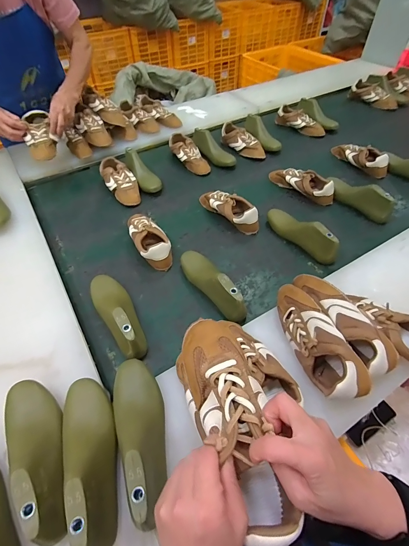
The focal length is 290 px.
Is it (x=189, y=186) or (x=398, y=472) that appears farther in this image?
(x=189, y=186)

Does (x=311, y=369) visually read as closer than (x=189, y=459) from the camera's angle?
No

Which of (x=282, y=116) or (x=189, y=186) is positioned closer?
(x=189, y=186)

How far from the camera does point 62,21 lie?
0.911 meters

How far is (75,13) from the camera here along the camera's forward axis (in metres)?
0.918

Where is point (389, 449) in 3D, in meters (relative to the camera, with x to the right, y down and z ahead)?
(0.471, 0.447, 0.732)

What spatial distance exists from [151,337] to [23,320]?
27.1 centimetres

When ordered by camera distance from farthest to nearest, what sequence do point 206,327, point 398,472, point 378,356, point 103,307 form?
point 398,472 → point 103,307 → point 378,356 → point 206,327

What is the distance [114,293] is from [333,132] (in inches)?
43.03

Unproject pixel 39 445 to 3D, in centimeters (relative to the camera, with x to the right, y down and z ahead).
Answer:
(-24.0, 25.1, 41.9)

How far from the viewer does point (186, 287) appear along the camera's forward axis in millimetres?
698

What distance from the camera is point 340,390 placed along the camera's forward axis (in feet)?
1.447

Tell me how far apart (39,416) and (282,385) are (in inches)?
15.84

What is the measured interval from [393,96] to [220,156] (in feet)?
3.334

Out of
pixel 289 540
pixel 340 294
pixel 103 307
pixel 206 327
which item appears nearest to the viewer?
pixel 289 540

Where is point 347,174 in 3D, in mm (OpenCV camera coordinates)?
(517, -355, 1040)

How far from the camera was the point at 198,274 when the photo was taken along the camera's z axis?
662mm

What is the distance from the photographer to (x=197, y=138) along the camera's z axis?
1.093m

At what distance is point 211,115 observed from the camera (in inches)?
49.19

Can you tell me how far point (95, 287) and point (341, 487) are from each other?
578 millimetres

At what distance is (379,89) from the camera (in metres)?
1.383

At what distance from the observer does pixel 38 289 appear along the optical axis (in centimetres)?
65.7

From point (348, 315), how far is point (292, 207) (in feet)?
1.622
